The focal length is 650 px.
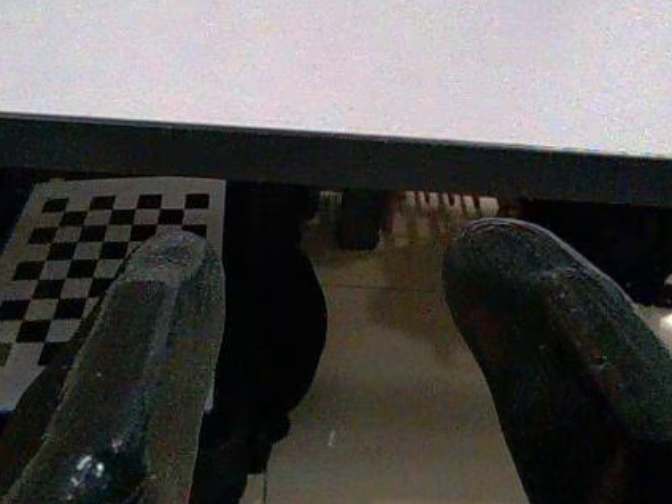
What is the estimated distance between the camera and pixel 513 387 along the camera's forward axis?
0.284 feet

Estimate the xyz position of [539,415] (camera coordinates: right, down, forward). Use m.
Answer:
(0.024, 0.019, 0.079)

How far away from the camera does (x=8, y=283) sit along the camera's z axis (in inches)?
27.75

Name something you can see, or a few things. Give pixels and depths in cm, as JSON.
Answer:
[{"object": "checkerboard card", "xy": [80, 290], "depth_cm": 70.2}]

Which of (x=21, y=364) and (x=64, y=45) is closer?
(x=64, y=45)

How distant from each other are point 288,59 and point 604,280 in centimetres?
11.9

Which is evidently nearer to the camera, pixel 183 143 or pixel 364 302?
pixel 183 143

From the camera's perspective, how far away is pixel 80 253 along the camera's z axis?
0.748 metres

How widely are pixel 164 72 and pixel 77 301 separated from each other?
58.5 cm

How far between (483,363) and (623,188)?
0.298 ft

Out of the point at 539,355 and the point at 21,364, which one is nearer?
the point at 539,355

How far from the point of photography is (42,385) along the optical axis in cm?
6.5

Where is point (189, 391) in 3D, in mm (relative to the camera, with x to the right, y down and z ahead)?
(-18, 17, 77)

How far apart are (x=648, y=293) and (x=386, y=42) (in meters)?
1.083

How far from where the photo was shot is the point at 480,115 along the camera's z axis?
165 millimetres

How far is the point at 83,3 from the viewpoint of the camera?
0.189 meters

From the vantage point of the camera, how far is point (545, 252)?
8.8cm

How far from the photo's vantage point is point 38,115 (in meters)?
0.145
